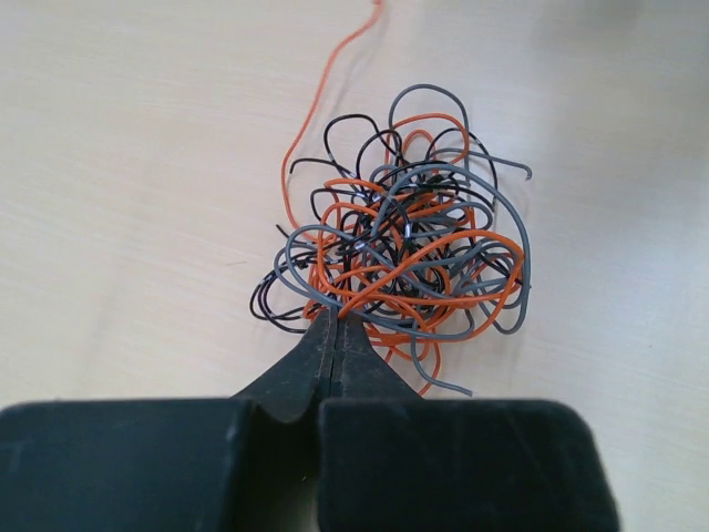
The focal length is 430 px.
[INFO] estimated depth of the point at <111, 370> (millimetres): 247
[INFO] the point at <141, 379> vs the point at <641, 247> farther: point at <141, 379>
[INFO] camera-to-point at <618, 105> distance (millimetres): 202
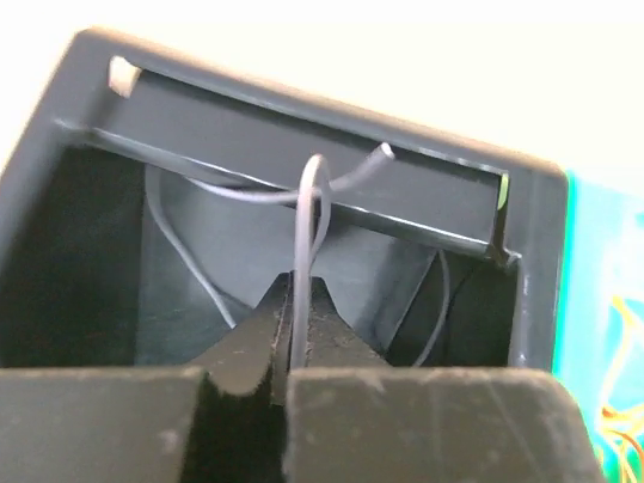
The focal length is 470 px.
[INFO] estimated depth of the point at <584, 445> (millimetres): 31
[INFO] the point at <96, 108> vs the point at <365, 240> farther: point at <365, 240>
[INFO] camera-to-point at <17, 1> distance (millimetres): 127
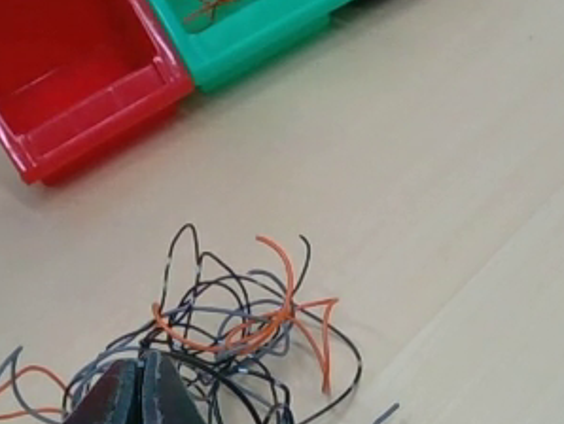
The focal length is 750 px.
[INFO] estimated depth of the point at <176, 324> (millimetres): 350
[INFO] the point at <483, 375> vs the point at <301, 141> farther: point at <301, 141>
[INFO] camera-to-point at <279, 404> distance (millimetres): 308
